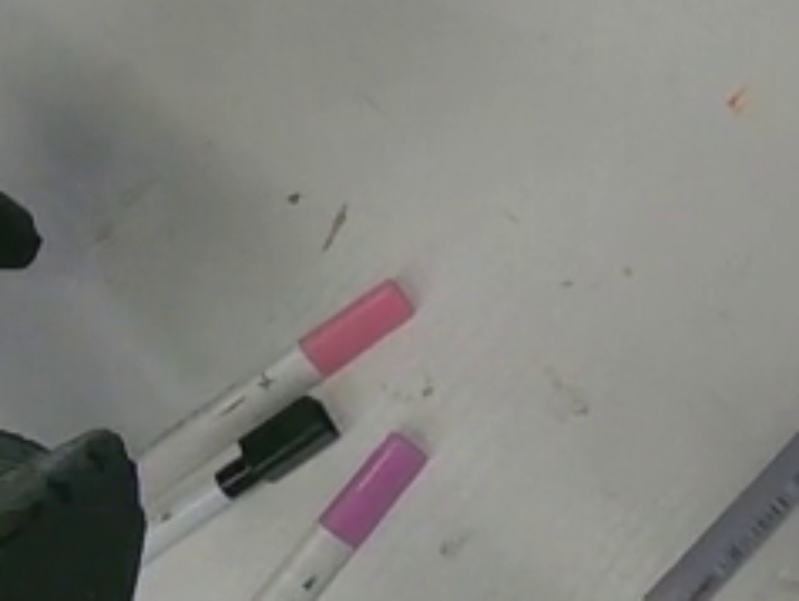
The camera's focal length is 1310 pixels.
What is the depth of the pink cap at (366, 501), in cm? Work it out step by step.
True size ≈ 3.1 cm
Endpoints: (336, 537), (414, 445)
Size in the image = √((414 − 336)² + (537 − 445)²) = 121 px
Depth = focal length × true size / size in the image = 1310 × 3.1 / 121 = 33.6 cm
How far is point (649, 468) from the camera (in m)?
0.34
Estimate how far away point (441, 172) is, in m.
0.37
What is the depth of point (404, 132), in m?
0.38
